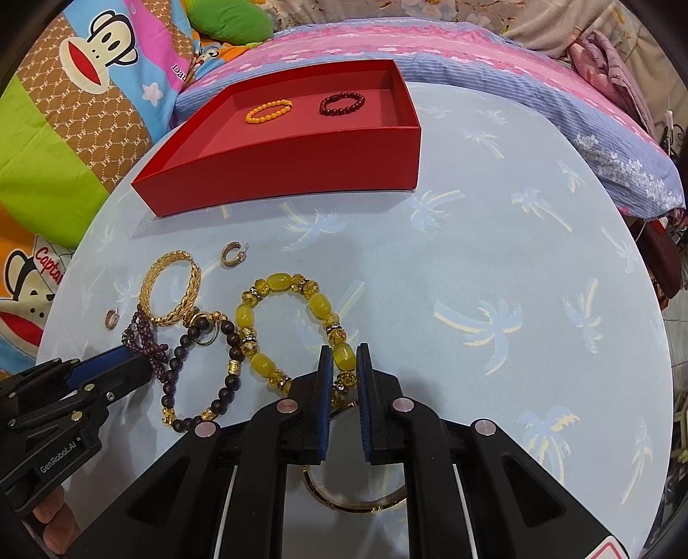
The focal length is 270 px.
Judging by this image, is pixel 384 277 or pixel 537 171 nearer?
pixel 384 277

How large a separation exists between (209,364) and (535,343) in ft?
0.602

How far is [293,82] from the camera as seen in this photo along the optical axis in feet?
0.943

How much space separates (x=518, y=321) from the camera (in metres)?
0.124

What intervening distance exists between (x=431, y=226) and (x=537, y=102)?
40.9 centimetres

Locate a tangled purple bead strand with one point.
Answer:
(144, 340)

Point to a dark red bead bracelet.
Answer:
(343,104)

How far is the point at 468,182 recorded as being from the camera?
0.583ft

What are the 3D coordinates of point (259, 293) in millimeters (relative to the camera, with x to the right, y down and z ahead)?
(-50, 3, 151)

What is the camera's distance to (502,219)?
158 millimetres

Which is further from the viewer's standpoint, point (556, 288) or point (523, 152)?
point (523, 152)

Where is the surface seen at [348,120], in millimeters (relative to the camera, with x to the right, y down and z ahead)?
(3, -182, 247)

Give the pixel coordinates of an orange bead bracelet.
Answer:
(269, 111)

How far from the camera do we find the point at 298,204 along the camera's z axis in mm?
185

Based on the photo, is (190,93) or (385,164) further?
(190,93)

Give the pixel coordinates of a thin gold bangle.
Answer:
(357, 508)

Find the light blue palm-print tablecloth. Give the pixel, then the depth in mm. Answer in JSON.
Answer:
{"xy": [495, 280], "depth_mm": 138}

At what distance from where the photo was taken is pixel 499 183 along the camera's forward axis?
0.175 m

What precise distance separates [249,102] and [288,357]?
0.382 metres

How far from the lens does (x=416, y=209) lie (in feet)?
0.556

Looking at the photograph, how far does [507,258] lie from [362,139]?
0.115m

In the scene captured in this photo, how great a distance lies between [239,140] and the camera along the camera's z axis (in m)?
0.259

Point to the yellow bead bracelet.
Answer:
(288,327)
